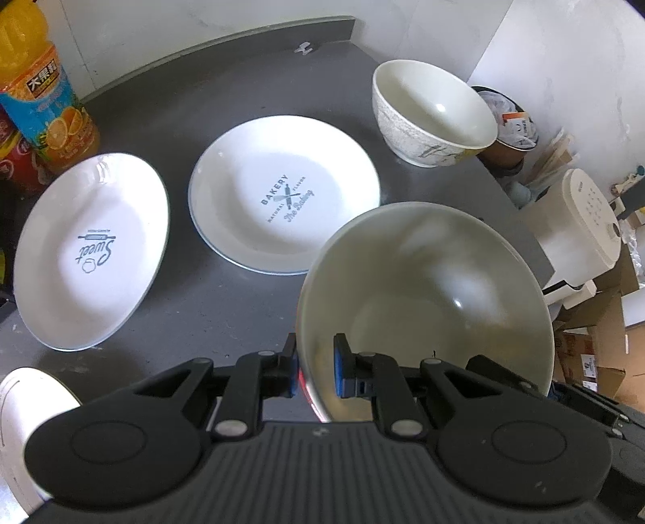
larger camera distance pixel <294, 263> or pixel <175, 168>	Pixel <175, 168>.
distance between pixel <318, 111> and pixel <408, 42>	0.401 meters.
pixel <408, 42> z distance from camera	0.509 meters.
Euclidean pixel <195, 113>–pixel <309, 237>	0.231 meters.
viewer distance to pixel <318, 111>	0.345 meters.
